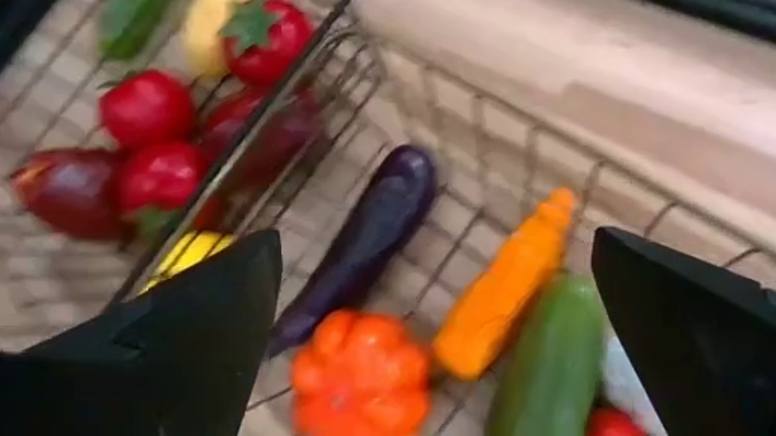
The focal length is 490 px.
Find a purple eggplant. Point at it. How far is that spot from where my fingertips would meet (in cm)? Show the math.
Where the fingertips would meet: pixel (445, 250), depth ≈ 10.9 cm
Purple eggplant: pixel (366, 232), depth ≈ 30.6 cm
Forward = object depth - fingertip depth = 30.6 - 10.9 = 19.7 cm
Right of the fingertips ≈ -3.0 cm
Down from the fingertips ≈ 2.3 cm
Straight-line distance = √(forward² + right² + down²) = √(19.7² + (-3.0)² + 2.3²) = 20.1 cm
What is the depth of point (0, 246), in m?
0.448
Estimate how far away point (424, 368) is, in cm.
27.9
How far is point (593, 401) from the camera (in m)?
0.257
